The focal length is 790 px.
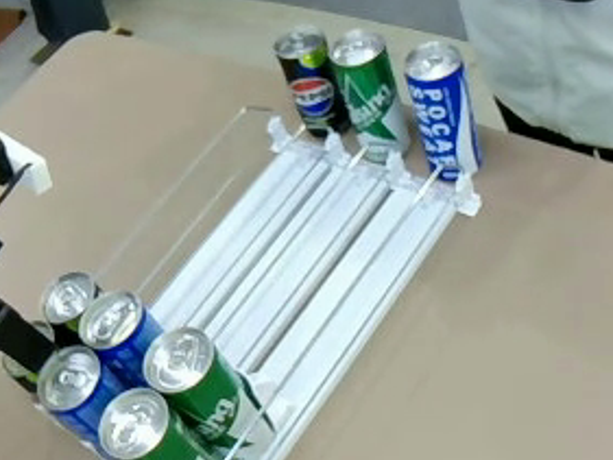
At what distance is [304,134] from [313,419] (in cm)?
33.1

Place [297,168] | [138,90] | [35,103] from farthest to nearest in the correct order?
[35,103] → [138,90] → [297,168]

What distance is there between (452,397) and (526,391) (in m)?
0.059

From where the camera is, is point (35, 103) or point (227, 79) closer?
point (227, 79)

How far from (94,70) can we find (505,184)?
2.037 feet

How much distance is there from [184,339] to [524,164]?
374mm

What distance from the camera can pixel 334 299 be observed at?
2.254 ft

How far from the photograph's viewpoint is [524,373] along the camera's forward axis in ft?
1.953

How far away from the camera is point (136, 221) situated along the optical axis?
0.839m

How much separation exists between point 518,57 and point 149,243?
0.465 meters

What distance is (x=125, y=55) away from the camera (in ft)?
3.494

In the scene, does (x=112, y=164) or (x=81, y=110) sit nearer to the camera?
(x=112, y=164)

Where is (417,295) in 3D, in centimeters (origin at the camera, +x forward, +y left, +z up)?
(67.1, -9.5, -5.6)

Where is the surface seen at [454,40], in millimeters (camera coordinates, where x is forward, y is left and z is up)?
(2257, -431, 562)

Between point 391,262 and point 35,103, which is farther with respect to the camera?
point 35,103

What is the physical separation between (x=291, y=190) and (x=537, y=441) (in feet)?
1.169

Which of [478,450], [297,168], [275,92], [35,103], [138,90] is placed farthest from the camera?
[35,103]

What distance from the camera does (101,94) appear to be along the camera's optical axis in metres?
1.017

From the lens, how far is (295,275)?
71.8 centimetres

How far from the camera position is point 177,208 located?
2.729 feet

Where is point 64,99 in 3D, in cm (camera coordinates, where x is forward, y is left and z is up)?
(104.7, 33.3, 18.3)

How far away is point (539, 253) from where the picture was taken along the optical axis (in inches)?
25.96

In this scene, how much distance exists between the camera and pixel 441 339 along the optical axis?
0.638 m
